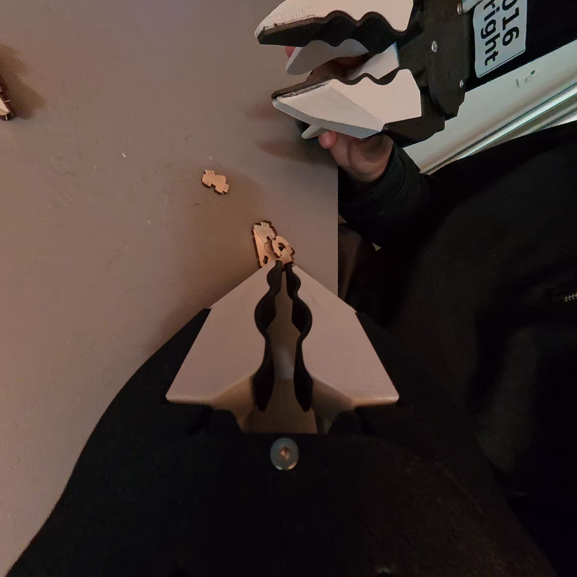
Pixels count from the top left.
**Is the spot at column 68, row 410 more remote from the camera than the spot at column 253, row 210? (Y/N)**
N

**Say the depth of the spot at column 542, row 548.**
about 6.2 inches

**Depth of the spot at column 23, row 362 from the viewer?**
about 3.3 inches

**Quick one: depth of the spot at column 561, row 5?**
about 4.9 inches

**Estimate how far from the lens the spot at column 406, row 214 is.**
about 12.6 inches

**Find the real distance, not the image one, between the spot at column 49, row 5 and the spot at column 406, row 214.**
about 13.4 inches

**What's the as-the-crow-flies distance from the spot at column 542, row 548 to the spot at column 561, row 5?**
about 12.5 inches

